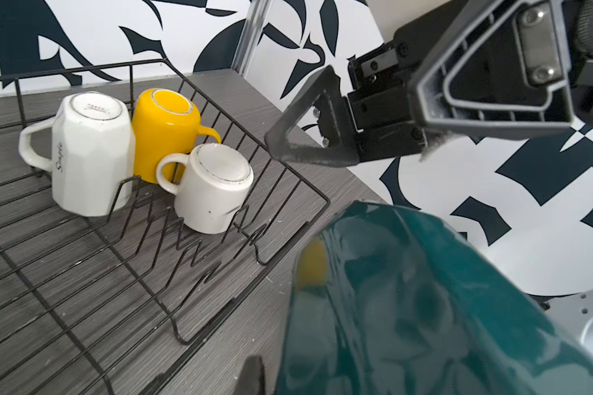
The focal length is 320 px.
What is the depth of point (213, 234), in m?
0.428
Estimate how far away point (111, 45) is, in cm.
59.5
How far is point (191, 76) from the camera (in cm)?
73.5
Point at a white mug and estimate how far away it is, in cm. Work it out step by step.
Position in the image: (88, 164)
Edges: (51, 182), (130, 121)
Span in the image = √((130 − 51)² + (182 − 121)²) = 100 px
True span ≈ 10.8 cm
Depth = focal length × true span / span in the image = 320 × 10.8 / 100 = 34.6 cm
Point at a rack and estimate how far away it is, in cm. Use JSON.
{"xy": [2, 320], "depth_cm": 29.4}
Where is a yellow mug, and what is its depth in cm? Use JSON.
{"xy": [165, 116], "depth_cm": 38.9}
